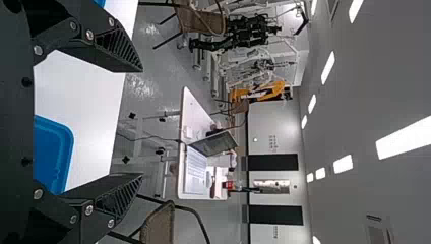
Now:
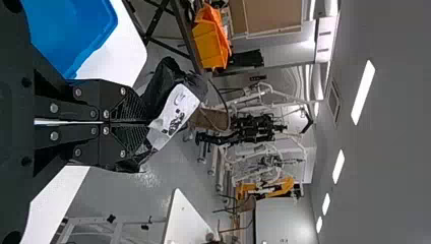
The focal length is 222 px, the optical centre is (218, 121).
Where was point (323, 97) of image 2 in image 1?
out of view
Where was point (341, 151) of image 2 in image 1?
[332, 53]
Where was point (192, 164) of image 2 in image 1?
[188, 70]
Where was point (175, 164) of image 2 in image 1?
[172, 71]
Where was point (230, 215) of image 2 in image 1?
[225, 116]
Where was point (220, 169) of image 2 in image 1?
[214, 75]
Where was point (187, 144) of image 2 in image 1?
[182, 51]
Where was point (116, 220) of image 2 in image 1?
[136, 116]
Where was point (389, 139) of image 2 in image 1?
[381, 37]
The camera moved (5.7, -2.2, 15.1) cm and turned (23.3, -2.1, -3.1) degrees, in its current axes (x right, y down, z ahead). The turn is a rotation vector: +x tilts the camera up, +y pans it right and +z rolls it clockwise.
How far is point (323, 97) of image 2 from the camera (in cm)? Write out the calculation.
Same point in image 1: out of view, so can't triangulate
Estimated depth: about 562.8 cm
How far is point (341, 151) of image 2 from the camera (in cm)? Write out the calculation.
Same point in image 1: (332, 53)
Lens distortion: small
With the camera's turn undone = (332, 53) rotated by (-23.3, 2.1, 3.1) degrees = (340, 151)
Parallax in x = 340 - 341 = -1 px, too small to triangulate
Estimated depth: about 496.6 cm
